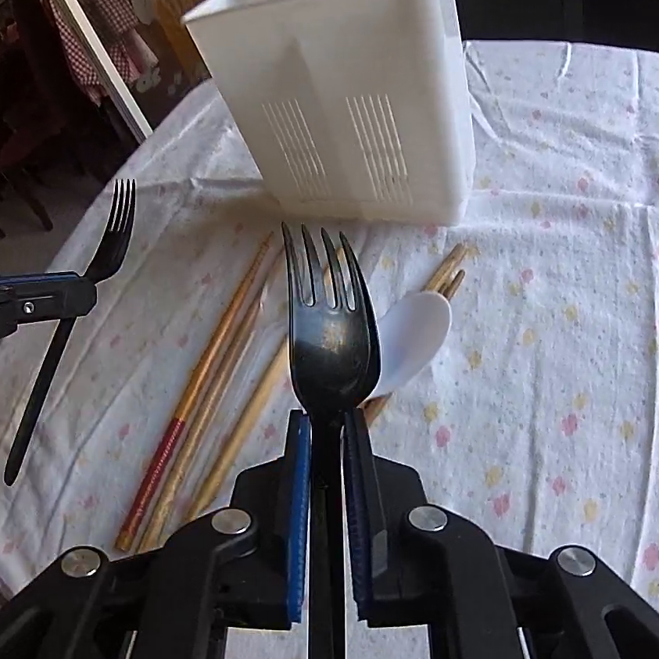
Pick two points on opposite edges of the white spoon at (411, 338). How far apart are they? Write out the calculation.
Physical span ≈ 4.6 cm
Endpoints: (407, 382), (417, 292)
Apparent span = sqrt((417 - 407)^2 + (382 - 292)^2) = 91 px
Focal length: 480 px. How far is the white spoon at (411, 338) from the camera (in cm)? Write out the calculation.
Distance = focal length * physical span / apparent span = 480 * 4.6 / 91 = 24.3 cm
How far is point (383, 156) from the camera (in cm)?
26.1
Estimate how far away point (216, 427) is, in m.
0.256
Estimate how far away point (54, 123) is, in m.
1.636
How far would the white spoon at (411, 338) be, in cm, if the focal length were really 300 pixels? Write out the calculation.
Distance = focal length * physical span / apparent span = 300 * 4.6 / 91 = 15.2 cm
